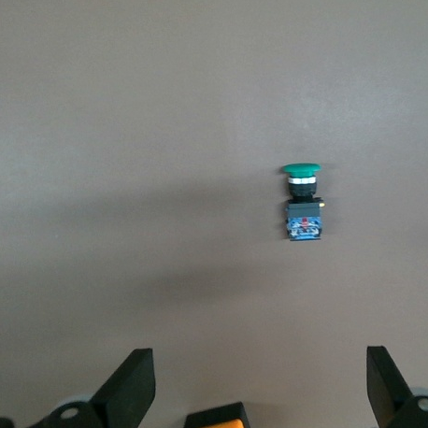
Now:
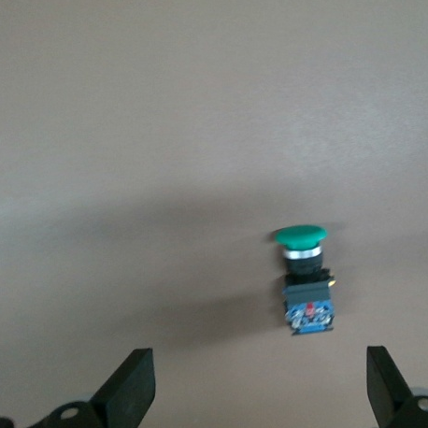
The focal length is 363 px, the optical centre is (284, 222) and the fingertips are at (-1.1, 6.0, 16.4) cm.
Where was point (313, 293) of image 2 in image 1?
[307, 210]
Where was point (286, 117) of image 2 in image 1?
[296, 81]
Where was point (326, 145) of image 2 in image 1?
[325, 105]
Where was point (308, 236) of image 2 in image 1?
[307, 168]
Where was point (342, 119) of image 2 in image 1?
[339, 86]
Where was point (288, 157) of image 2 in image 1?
[296, 111]
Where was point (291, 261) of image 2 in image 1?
[293, 185]
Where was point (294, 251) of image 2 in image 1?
[296, 178]
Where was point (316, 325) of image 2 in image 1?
[308, 235]
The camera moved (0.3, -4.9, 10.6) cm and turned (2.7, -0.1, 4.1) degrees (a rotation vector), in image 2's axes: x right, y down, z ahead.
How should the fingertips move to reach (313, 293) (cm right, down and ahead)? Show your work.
Match in image 1: (307, 210)
Lens distortion: small
With the camera's turn undone = (307, 210) rotated by (-2.7, 0.1, -4.1) degrees = (307, 225)
Parallax in y = 225 - 293 = -68 px
Pixels from centre = 225 - 222 = 3 px
Depth = (focal length × move down - pixels from centre × move ahead) / parallax = (363 × (-4.9) - 3 × 10.6) / (-68) = (-1778.7 - 31.8) / (-68) = -1810.5 / (-68) = 26.6 cm
Right of the camera = (x - centre x) × depth / focal length = (313 - 284) × 26.6 / 363 = 2.1 cm
Down from the camera = (y - centre y) × depth / focal length = (293 - 222) × 26.6 / 363 = 5.2 cm
Offset = (right, down, depth) - fingertips = (2.1, 5.2, 26.6) - (-1.1, 6.0, 16.4) = (3.2, -0.8, 10.2) cm
Between the fingers? no
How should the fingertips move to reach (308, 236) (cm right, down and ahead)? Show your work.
Match in image 1: (307, 168)
Lens distortion: small
With the camera's turn undone = (307, 168) rotated by (-2.7, 0.1, -4.1) degrees = (304, 184)
Parallax in y = 184 - 236 = -52 px
Pixels from centre = 184 - 222 = -38 px
Depth = (focal length × move down - pixels from centre × move ahead) / parallax = (363 × (-4.9) - (-38) × 10.6) / (-52) = (-1778.7 - (-402.8)) / (-52) = -1375.9 / (-52) = 26.5 cm
Right of the camera = (x - centre x) × depth / focal length = (308 - 284) × 26.5 / 363 = 1.8 cm
Down from the camera = (y - centre y) × depth / focal length = (236 - 222) × 26.5 / 363 = 1.0 cm
Offset = (right, down, depth) - fingertips = (1.8, 1.0, 26.5) - (-1.1, 6.0, 16.4) = (2.9, -5.0, 10.1) cm
Between the fingers? no
